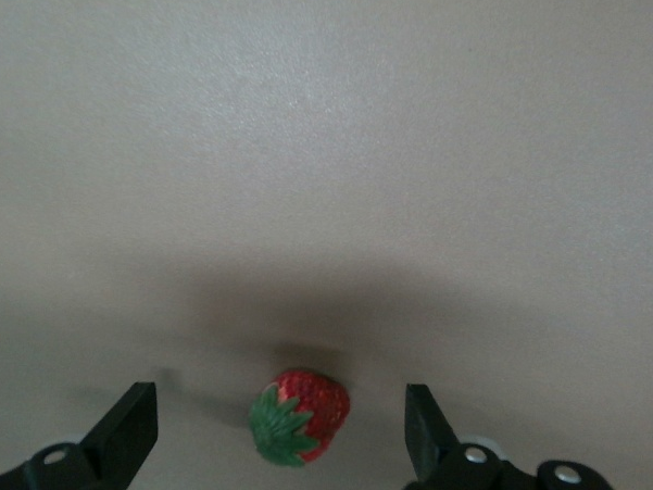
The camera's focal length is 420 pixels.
The side-to-side move that centers the gripper on the strawberry is seven millimetres to the right.
